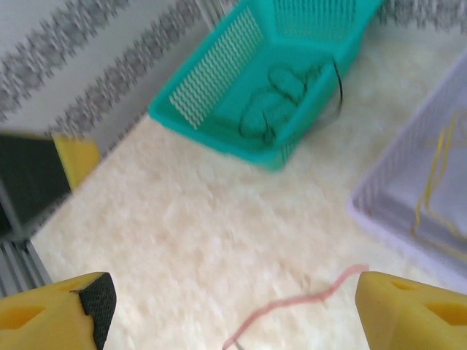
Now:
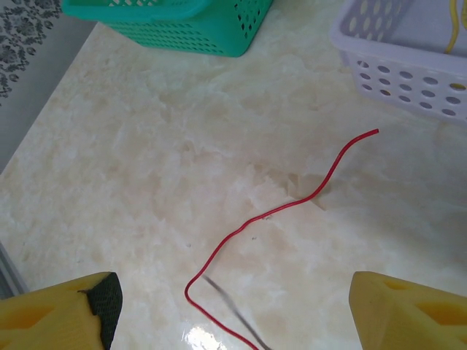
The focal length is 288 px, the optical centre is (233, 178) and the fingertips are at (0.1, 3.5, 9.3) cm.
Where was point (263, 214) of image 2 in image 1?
[283, 302]
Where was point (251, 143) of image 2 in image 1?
[278, 244]
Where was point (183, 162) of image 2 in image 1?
[223, 246]
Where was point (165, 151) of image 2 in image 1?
[209, 233]
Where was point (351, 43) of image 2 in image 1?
[359, 218]
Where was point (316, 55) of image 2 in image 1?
[331, 189]
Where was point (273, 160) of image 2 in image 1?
[293, 261]
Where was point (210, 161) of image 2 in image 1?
[245, 250]
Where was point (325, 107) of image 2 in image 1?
[334, 231]
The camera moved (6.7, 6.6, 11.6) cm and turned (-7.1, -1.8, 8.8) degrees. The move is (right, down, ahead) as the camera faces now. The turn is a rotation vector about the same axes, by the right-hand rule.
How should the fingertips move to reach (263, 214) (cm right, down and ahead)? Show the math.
In image 1: (283, 302)
Lens distortion: small
Corrected for the turn = (283, 302) rotated by (7.1, 1.8, -8.8) degrees = (305, 253)
Disparity in x = 305 − 263 = 42 px
Pixels from centre = 305 − 233 = 72 px
Depth = (focal length × move right − pixels from centre × move ahead) / disparity = (288 × 6.7 − 72 × 11.6) / 42 = (1929.6 − 835.2) / 42 = 1094.4 / 42 = 26.1 cm
Right of the camera = (x − centre x) × depth / focal length = (263 − 233) × 26.1 / 288 = 2.7 cm
Down from the camera = (y − centre y) × depth / focal length = (214 − 178) × 26.1 / 288 = 3.3 cm
Offset = (right, down, depth) − fingertips = (2.7, 3.3, 26.1) − (0.1, 3.5, 9.3) = (2.6, -0.2, 16.8) cm
Would closing now pinch that exact spot? no
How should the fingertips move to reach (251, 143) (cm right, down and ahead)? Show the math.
In image 1: (278, 244)
Lens distortion: small
Corrected for the turn = (278, 244) rotated by (7.1, 1.8, -8.8) degrees = (293, 200)
Disparity in y = 200 − 143 = 57 px
Pixels from centre = 200 − 178 = 22 px
Depth = (focal length × move down − pixels from centre × move ahead) / disparity = (288 × 6.6 − 22 × 11.6) / 57 = (1900.8 − 255.2) / 57 = 1645.6 / 57 = 28.9 cm
Right of the camera = (x − centre x) × depth / focal length = (251 − 233) × 28.9 / 288 = 1.8 cm
Down from the camera = (y − centre y) × depth / focal length = (143 − 178) × 28.9 / 288 = -3.5 cm
Offset = (right, down, depth) − fingertips = (1.8, -3.5, 28.9) − (0.1, 3.5, 9.3) = (1.7, -7.0, 19.6) cm
Would closing now pinch that exact spot? no
